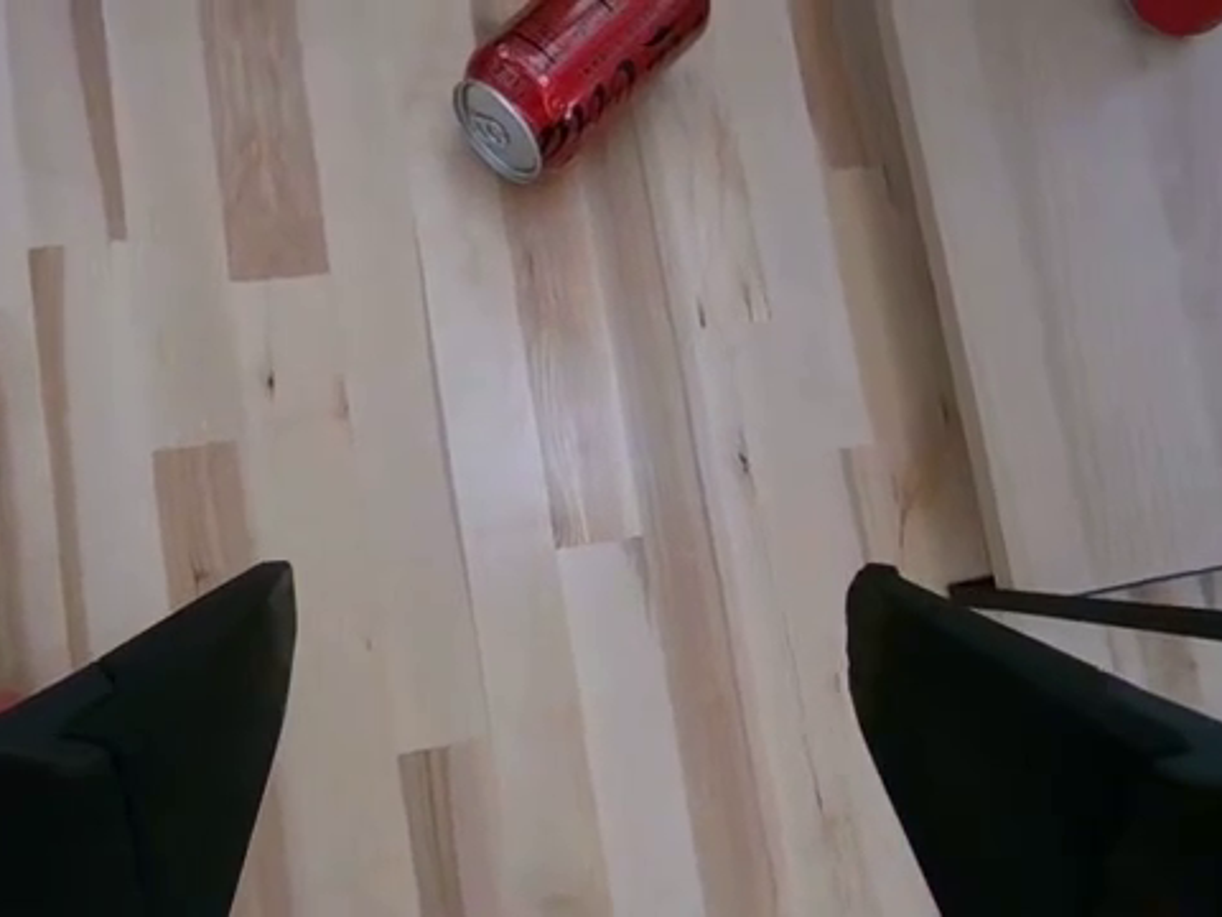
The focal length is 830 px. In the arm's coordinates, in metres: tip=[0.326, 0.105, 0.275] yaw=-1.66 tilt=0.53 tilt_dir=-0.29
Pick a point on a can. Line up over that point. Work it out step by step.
Can: at (574, 54)
Going straight down, the gripper lands at: (452, 596)
Error right in the image ~ 0.045 m
Error up in the image ~ 0.230 m
Image right, in the arm's axes = (cos(yaw), sin(yaw)) = (cos(-1.66), sin(-1.66)) = (-0.089, -0.996)
Image up, in the arm's axes = (-sin(yaw), cos(yaw)) = (0.996, -0.089)
Move = error right * image right + error up * image up = 0.045 * (-0.089, -0.996) + 0.230 * (0.996, -0.089) = (0.225, -0.065) m
New position = tip + move = (0.326, 0.105) + (0.225, -0.065) = (0.551, 0.040) m
Length of the move = sqrt(0.225**2 + (-0.065)**2) = 0.234 m
Lined up already (within 0.02 m)? 0.234 >= 0.02, so no
